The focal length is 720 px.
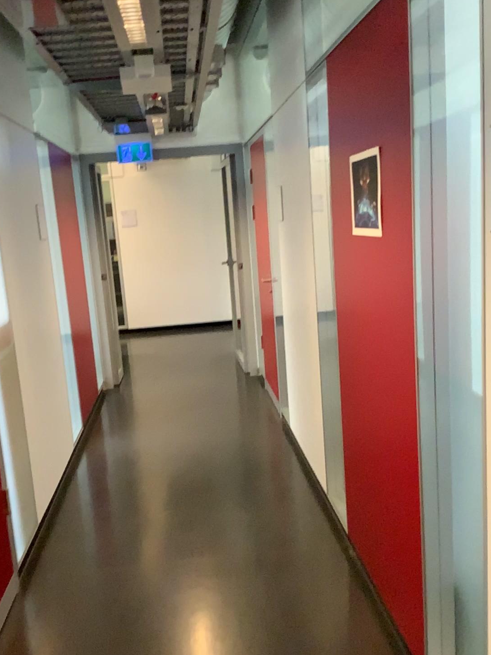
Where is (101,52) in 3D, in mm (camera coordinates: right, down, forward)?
(-643, -1227, 3238)

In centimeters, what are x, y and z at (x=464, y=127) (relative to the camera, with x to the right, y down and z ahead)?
(56, -51, 187)

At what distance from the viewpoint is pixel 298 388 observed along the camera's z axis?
4.41 metres

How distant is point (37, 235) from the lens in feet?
13.8

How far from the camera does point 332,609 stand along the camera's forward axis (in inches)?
111

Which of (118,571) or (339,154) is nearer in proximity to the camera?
(339,154)

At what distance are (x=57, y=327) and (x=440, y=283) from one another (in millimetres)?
2947

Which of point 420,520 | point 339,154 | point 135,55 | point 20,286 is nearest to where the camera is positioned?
point 420,520

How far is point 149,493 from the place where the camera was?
4.15m

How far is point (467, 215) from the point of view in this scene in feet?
6.02

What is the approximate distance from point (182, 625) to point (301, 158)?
2.53 metres

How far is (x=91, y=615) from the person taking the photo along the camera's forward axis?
2.89 metres

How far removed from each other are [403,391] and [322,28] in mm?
2139

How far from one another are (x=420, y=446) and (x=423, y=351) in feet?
0.95

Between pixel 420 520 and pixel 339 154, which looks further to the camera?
pixel 339 154

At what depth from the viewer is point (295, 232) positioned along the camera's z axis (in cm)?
426

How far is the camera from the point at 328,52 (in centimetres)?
303

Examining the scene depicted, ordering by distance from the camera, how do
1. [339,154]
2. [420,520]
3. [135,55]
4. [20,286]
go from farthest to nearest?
[20,286]
[135,55]
[339,154]
[420,520]

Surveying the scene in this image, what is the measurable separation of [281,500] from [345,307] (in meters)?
1.53

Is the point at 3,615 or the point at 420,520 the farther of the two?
the point at 3,615

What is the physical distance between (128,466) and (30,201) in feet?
5.77

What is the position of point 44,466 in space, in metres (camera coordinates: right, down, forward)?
(-1.11, 0.76, 3.91)

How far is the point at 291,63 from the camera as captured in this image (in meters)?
3.89
